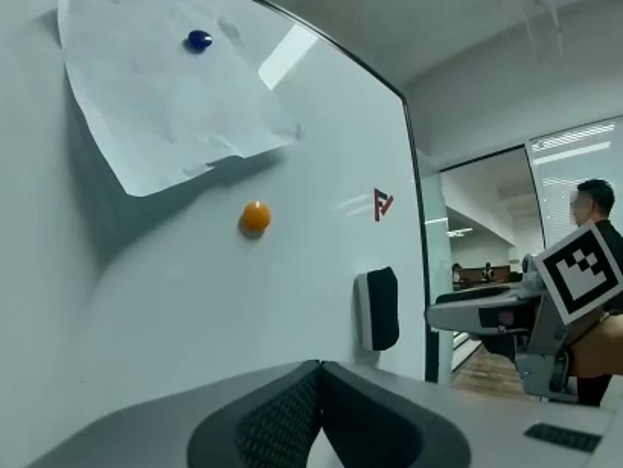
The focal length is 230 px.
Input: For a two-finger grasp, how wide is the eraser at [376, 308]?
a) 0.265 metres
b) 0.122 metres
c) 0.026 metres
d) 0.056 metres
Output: d) 0.056 metres
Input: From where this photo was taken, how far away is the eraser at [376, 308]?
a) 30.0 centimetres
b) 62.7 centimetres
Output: a) 30.0 centimetres
